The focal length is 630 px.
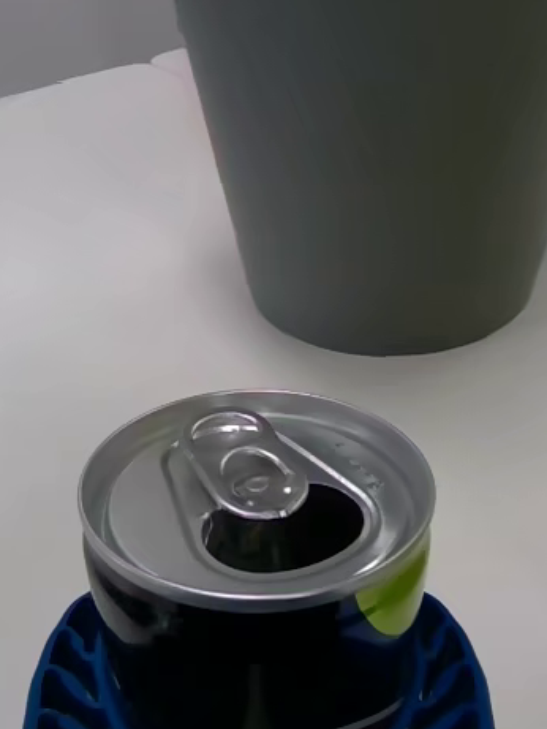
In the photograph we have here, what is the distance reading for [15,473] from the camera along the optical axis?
25.7 cm

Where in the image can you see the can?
(261, 544)

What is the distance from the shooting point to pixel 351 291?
278mm

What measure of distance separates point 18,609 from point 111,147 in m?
0.460

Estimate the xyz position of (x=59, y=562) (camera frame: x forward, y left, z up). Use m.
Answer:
(0.221, 0.078, -0.072)

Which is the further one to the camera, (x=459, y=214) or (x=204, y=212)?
(x=204, y=212)

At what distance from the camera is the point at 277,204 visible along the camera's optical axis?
0.867ft

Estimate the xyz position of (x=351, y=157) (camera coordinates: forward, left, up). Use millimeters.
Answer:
(233, -29, 76)

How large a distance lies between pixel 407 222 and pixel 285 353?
92 mm

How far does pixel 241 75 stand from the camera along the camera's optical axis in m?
0.230

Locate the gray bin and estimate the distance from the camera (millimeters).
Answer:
(386,117), 220 millimeters

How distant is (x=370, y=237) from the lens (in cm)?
25.7

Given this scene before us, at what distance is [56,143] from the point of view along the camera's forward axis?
590mm

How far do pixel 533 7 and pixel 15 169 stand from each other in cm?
47.0

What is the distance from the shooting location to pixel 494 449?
248 mm

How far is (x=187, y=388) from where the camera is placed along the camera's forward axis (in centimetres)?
29.5

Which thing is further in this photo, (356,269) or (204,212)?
(204,212)

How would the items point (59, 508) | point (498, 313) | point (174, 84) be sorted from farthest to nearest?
1. point (174, 84)
2. point (498, 313)
3. point (59, 508)

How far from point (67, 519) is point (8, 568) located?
1.09 inches
